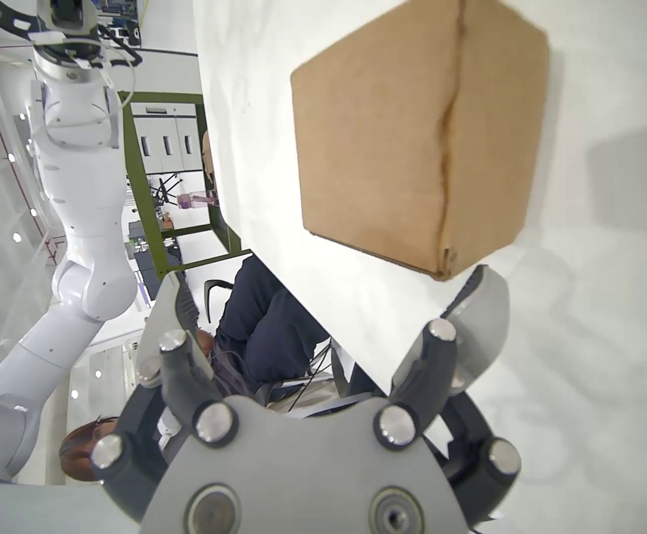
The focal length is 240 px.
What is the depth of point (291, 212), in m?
0.31
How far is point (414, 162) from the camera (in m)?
0.07
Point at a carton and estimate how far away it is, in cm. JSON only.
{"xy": [420, 141], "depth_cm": 7.1}
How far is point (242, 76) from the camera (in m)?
0.31
